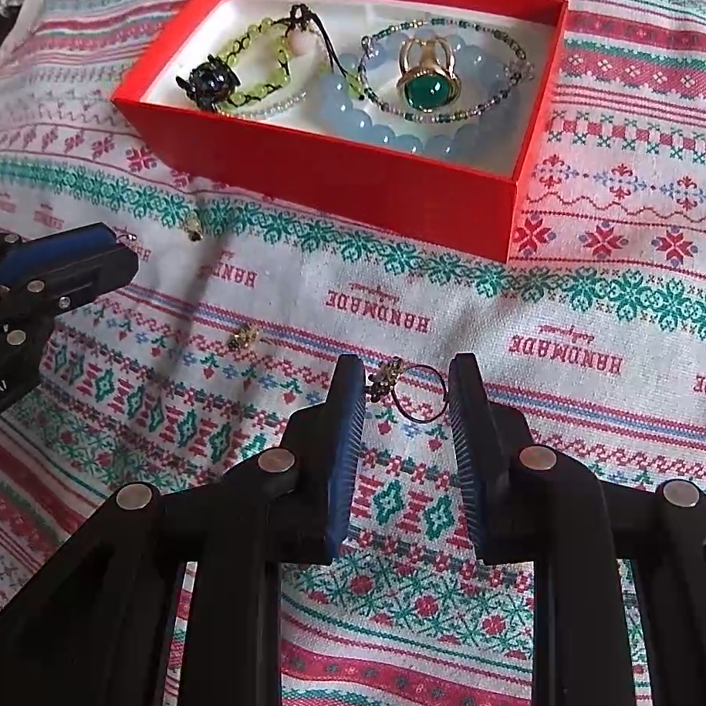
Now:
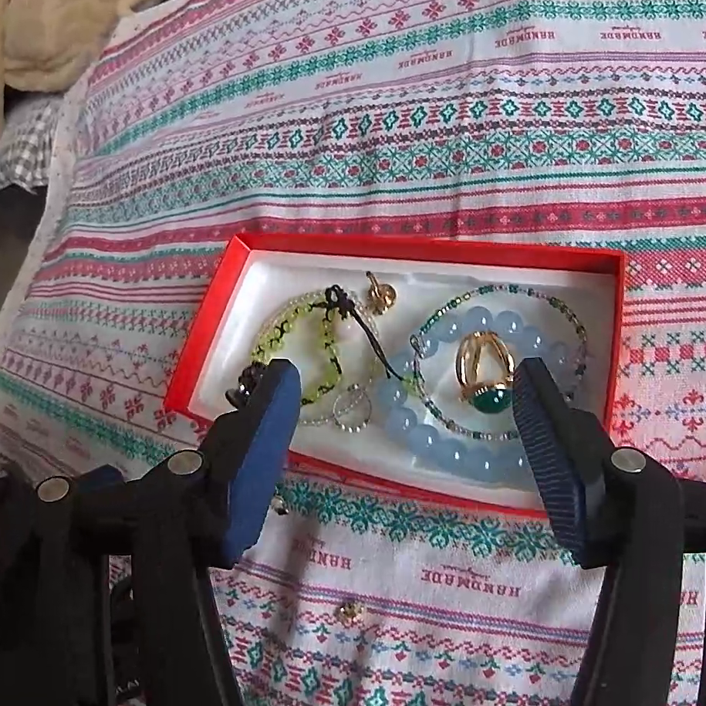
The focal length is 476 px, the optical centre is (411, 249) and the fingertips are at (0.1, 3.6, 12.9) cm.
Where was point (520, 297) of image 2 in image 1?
[468, 30]
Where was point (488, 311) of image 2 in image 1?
[436, 33]
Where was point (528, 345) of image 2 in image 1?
[469, 60]
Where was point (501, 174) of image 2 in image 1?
out of view
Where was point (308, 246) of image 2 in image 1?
out of view
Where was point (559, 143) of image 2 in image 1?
out of view
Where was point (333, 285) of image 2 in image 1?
[299, 4]
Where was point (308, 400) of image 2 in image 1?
[252, 97]
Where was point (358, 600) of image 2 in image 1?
[255, 326]
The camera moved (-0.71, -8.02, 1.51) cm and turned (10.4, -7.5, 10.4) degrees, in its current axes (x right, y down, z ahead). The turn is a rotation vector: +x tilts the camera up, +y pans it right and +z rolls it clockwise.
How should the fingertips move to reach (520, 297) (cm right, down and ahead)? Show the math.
Same point in image 1: (468, 30)
Lens distortion: too large to triangulate
Estimated depth ≈ 17.5 cm
Right of the camera = (x − centre x) × depth / focal length = (520 − 411) × 17.5 / 476 = 4.0 cm
Down from the camera = (y − centre y) × depth / focal length = (297 − 249) × 17.5 / 476 = 1.8 cm
Offset = (right, down, depth) − fingertips = (4.0, 1.8, 17.5) − (0.1, 3.6, 12.9) = (3.9, -1.8, 4.6) cm
Between the fingers? no
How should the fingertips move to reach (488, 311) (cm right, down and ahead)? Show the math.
Same point in image 1: (436, 33)
Lens distortion: too large to triangulate
Estimated depth ≈ 17.7 cm
Right of the camera = (x − centre x) × depth / focal length = (488 − 411) × 17.7 / 476 = 2.9 cm
Down from the camera = (y − centre y) × depth / focal length = (311 − 249) × 17.7 / 476 = 2.3 cm
Offset = (right, down, depth) − fingertips = (2.9, 2.3, 17.7) − (0.1, 3.6, 12.9) = (2.8, -1.3, 4.8) cm
Between the fingers? no
